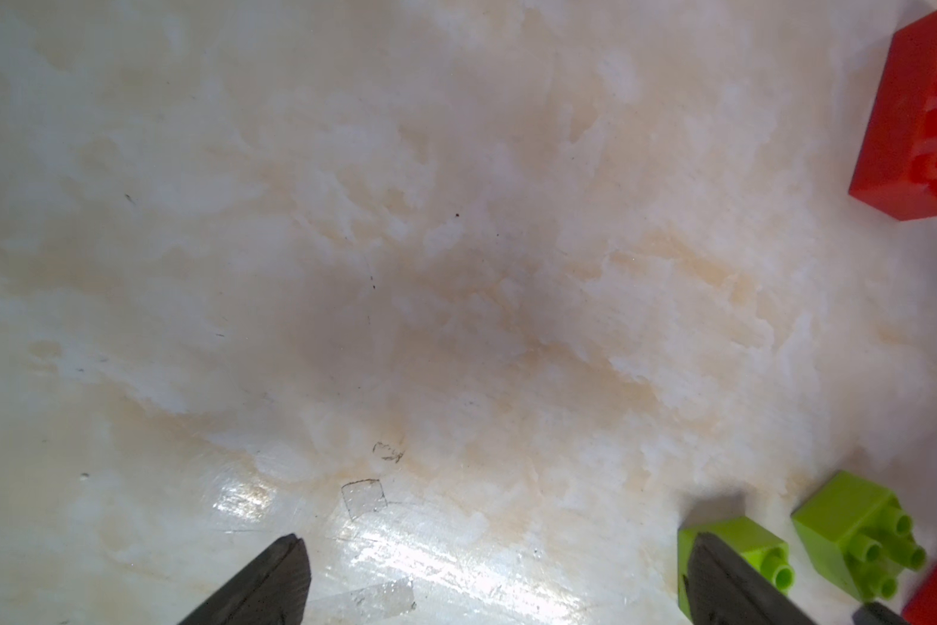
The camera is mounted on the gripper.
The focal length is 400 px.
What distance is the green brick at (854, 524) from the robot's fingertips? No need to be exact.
6 inches
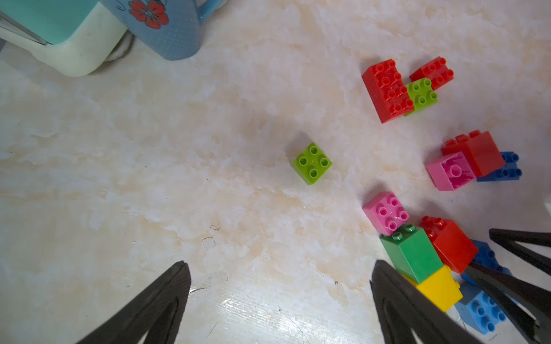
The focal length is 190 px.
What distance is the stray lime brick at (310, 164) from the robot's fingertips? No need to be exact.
5 inches
